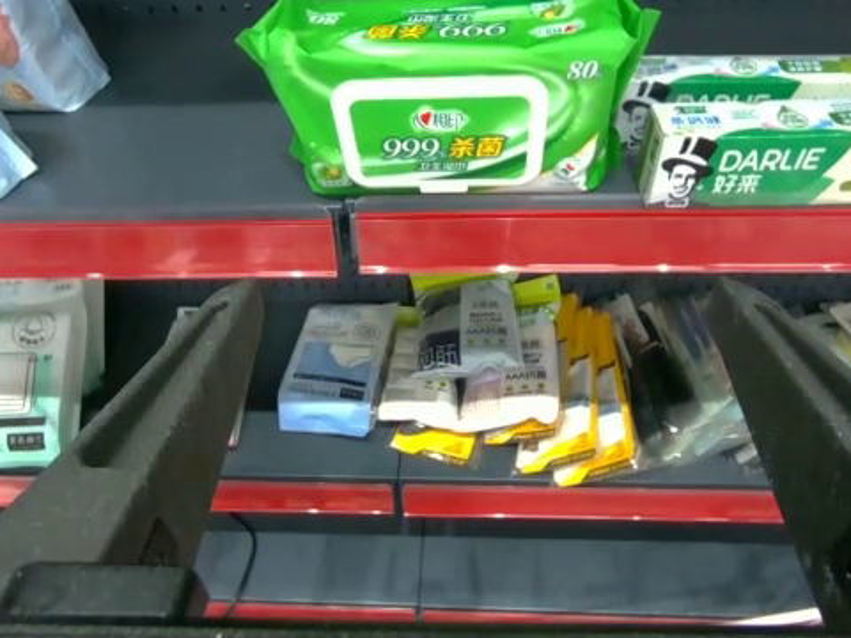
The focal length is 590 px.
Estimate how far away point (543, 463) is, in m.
0.685
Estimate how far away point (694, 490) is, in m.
0.654
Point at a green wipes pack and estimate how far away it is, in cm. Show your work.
Pixel: (449, 96)
Edges: (279, 97), (619, 97)
Span in pixels = 619 - 279 = 340 px
Actual span ~ 18.6 cm
Depth = focal length * actual span / span in pixels = 590 * 18.6 / 340 = 32.3 cm
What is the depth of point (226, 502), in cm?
73.6
